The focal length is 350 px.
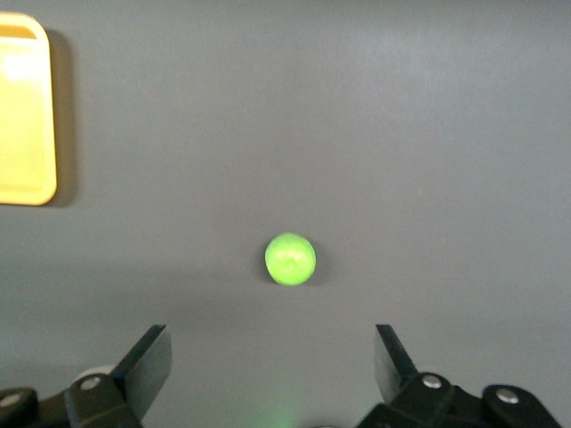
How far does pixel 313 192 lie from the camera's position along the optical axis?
1.739 ft

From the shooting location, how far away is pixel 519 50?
0.490 m

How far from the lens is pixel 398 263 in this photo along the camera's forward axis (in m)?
0.548

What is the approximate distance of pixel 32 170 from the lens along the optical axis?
0.531m

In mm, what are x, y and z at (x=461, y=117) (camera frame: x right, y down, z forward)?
(257, -145, 507)

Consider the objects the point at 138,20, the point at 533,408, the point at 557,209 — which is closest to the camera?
the point at 533,408

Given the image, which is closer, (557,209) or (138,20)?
(138,20)

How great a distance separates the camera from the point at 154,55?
1.635ft

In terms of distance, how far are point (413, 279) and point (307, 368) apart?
0.232 metres

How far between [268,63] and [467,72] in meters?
0.288

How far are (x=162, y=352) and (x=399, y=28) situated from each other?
0.518 meters

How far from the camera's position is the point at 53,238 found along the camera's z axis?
548mm

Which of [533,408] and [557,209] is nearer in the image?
[533,408]

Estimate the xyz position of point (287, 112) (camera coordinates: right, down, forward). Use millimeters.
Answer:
(0, -152, 510)

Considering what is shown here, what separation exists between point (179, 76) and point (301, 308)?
0.403 meters

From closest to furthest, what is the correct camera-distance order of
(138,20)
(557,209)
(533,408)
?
1. (533,408)
2. (138,20)
3. (557,209)

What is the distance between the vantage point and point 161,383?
13.9 cm

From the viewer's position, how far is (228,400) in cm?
59.4

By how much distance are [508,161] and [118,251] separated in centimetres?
62.2

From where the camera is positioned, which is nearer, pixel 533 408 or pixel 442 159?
pixel 533 408

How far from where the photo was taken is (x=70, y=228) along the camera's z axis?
54.5cm

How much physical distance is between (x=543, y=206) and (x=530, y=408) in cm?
55.3

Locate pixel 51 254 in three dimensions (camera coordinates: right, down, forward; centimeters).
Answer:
(-38.2, 6.3, 55.3)
